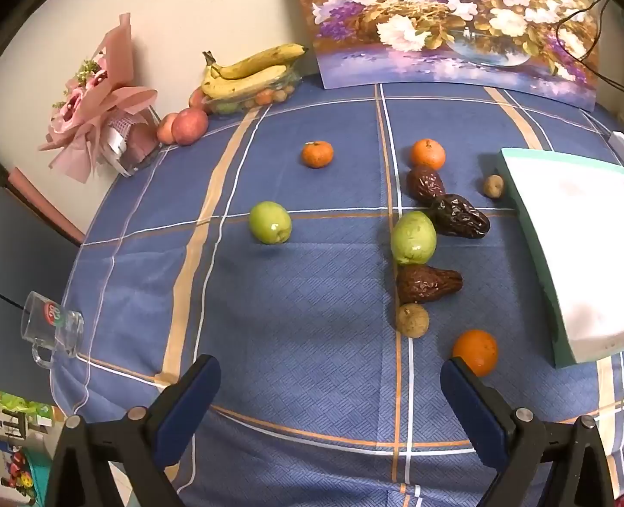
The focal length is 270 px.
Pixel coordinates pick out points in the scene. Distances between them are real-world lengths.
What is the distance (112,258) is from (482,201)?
528mm

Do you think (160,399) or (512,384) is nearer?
(160,399)

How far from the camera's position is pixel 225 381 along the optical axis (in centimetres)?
20.8

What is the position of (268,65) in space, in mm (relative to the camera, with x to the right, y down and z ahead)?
(-83, -344, 391)

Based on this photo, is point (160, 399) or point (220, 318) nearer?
point (160, 399)

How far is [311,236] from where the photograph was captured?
0.850 feet

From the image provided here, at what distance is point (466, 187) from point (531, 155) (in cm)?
10.4

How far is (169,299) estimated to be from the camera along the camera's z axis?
271mm

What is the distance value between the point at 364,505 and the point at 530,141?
441 millimetres

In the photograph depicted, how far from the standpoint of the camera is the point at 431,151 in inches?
9.53

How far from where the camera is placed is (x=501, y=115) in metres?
0.280

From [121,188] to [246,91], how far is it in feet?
1.138

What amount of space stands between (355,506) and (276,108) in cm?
53.9

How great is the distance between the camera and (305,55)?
0.434 meters

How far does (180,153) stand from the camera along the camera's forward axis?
44.5 cm

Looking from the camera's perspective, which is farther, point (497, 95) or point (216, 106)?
point (216, 106)

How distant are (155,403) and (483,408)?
0.354 feet

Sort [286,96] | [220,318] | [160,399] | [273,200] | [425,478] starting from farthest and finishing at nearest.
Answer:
[286,96] → [273,200] → [220,318] → [425,478] → [160,399]

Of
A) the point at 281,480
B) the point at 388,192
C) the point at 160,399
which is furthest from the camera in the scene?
the point at 388,192

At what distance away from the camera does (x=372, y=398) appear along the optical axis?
0.171m

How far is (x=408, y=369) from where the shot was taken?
17.5 cm

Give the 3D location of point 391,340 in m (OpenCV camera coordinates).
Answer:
(0.061, 0.067, 0.190)

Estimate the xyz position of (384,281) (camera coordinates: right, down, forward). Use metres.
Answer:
(0.061, 0.023, 0.217)
